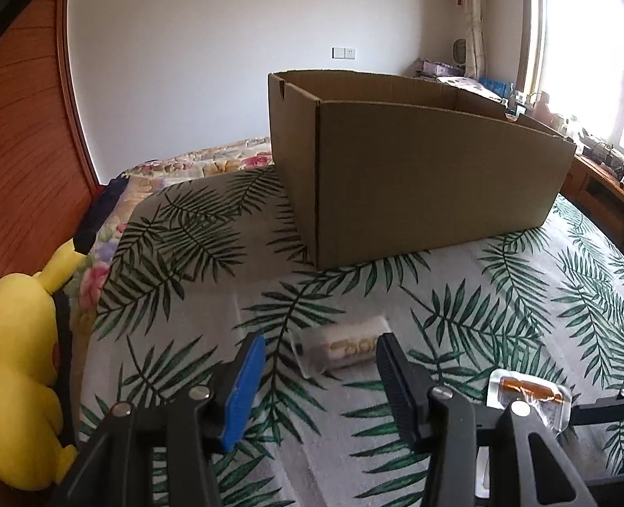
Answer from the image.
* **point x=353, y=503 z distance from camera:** 9.0 centimeters
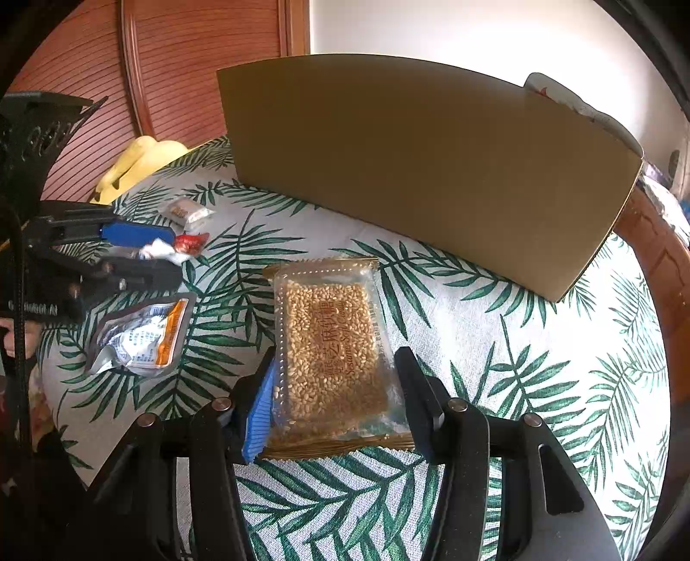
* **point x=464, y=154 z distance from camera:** 12.1 centimeters
